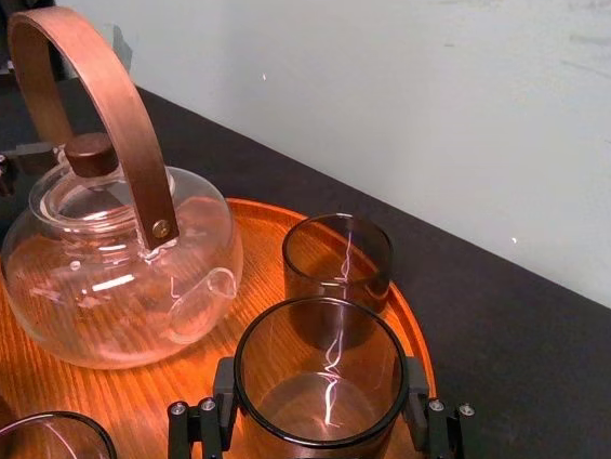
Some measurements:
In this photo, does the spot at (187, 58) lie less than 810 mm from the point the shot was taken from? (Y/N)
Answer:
Y
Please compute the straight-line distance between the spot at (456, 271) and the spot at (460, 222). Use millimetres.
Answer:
58 mm
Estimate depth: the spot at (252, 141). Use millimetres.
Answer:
528 mm
